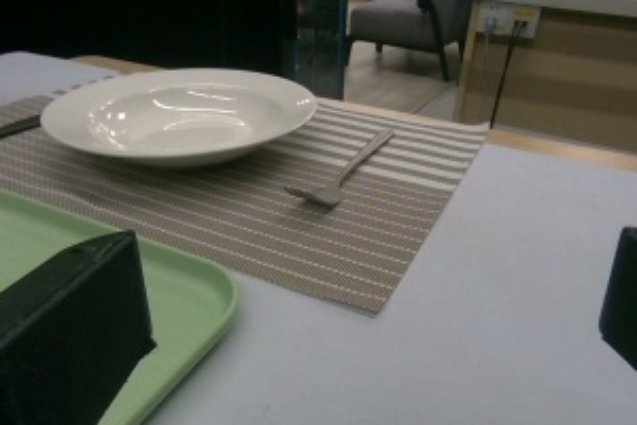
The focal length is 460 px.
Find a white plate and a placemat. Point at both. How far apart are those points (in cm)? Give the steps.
White plate: at (181, 117), depth ≈ 42.4 cm
Placemat: at (217, 211), depth ≈ 30.7 cm
Difference across the image ≈ 11.7 cm
Depth difference = 42.4 - 30.7 = 11.7 cm
Straight-line distance = √(difference across the image² + depth difference²) = √(11.7² + 11.7²) = 16.5 cm
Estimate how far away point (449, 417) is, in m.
0.185
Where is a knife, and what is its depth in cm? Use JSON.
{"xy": [30, 122], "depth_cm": 42.4}
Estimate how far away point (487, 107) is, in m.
1.474
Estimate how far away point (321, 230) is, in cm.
29.4
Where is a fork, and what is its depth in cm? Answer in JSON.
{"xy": [323, 196], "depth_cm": 32.3}
